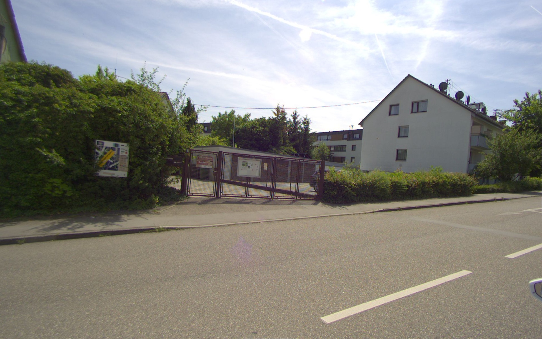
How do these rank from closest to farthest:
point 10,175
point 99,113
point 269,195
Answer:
point 10,175 → point 99,113 → point 269,195

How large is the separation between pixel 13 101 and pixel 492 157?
28.9 meters

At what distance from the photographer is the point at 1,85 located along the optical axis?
7.75 metres

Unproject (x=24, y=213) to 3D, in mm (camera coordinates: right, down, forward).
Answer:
(-6408, 1035, 7160)

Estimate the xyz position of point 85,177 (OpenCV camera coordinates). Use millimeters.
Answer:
(-5415, 160, 8012)

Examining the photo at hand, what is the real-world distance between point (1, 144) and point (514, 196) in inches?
902

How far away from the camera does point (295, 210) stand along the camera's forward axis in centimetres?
950

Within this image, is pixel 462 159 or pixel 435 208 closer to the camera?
pixel 435 208

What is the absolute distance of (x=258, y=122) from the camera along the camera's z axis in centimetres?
3552

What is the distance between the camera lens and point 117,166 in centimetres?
848

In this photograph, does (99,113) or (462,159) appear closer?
(99,113)

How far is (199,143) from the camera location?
78.5 ft

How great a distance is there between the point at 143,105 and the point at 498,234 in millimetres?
10534

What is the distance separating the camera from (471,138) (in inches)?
1082

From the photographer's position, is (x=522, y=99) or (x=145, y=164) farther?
(x=522, y=99)

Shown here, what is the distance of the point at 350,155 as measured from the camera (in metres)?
70.5

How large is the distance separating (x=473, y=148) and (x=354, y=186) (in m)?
26.1

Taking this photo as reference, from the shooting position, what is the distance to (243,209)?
29.7 ft

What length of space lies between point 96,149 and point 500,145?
89.3ft

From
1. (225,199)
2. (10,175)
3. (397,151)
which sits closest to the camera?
(10,175)

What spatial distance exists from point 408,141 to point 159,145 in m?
29.9

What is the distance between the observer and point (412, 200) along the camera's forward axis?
1254cm

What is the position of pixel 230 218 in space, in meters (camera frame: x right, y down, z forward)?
(-1.21, 1.30, 7.98)
